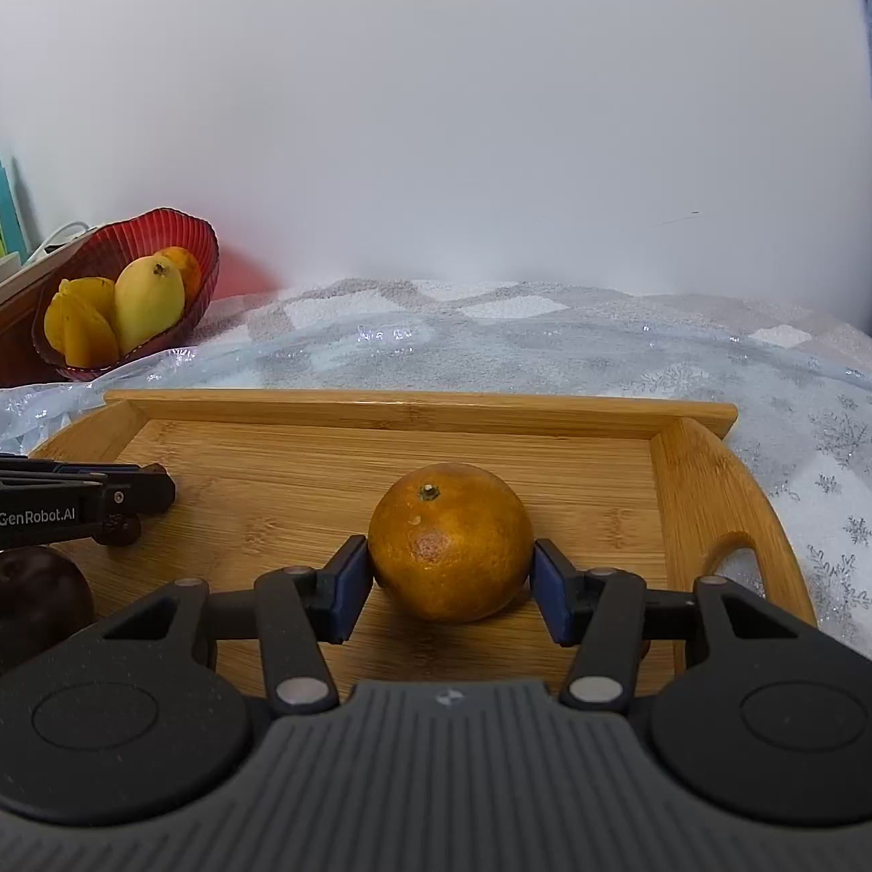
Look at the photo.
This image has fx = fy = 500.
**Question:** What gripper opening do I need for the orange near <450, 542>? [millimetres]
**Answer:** About 45 mm

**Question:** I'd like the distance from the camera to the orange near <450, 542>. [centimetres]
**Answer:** About 12.4 cm

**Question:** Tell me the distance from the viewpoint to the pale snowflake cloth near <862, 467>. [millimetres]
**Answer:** About 211 mm

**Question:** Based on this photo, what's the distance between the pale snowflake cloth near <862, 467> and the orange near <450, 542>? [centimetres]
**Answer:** About 24.5 cm

